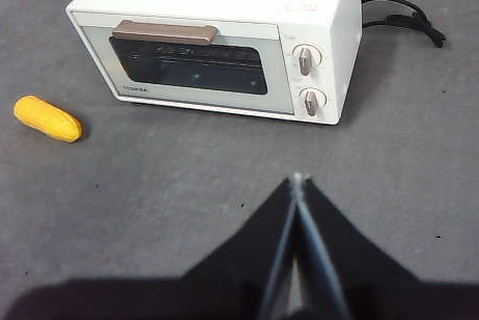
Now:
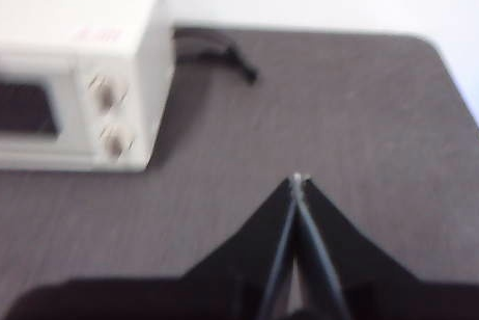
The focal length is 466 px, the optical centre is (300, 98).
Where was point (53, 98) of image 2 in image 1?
[263, 60]
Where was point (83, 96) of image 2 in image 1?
[287, 59]
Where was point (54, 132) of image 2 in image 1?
[263, 89]
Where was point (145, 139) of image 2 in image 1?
[337, 98]
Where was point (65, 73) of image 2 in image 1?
[273, 40]
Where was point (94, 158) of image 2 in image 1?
[293, 113]
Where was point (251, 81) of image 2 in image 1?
[438, 46]
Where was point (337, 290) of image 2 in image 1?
on the gripper
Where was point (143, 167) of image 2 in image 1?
[334, 125]
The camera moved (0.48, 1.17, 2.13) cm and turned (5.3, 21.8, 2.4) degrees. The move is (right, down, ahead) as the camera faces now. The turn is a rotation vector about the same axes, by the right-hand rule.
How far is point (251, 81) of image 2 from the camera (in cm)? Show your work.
Same point in image 1: (438, 46)
Lens distortion: small
With the camera's turn undone = (438, 46) rotated by (-5.3, -21.8, -2.4) degrees = (255, 89)
Shift in y = 89 − 81 = 8 px, too small to triangulate
Depth by eye ≈ 80.2 cm
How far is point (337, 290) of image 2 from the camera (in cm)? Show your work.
Same point in image 1: it moves with the camera, so can't triangulate
Depth by eye ≈ 7.7 cm
